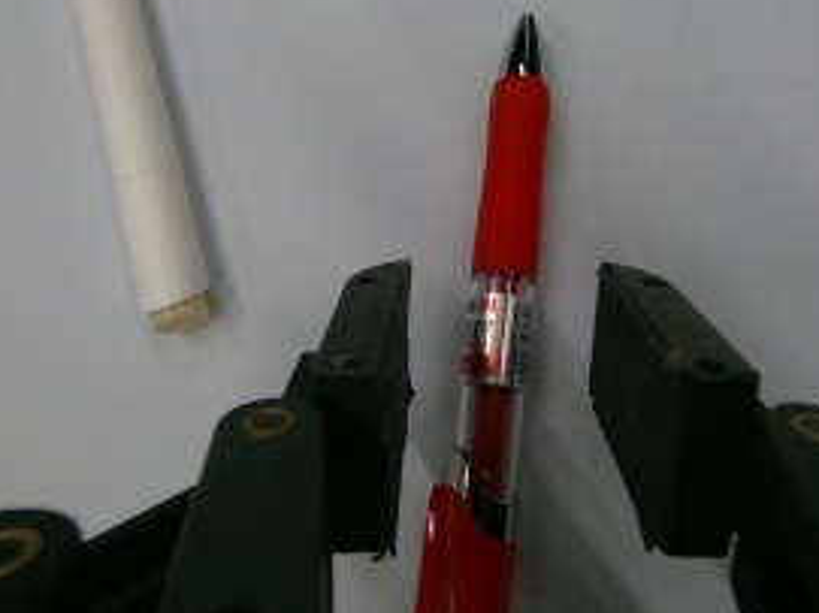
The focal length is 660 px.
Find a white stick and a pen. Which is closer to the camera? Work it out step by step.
White stick: pixel (158, 234), depth ≈ 12.3 cm
Pen: pixel (466, 551), depth ≈ 10.3 cm
Comparison: 10.3 < 12.3
Closer: pen
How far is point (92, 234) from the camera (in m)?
0.133
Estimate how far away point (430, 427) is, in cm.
11.8
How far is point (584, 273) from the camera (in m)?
0.123
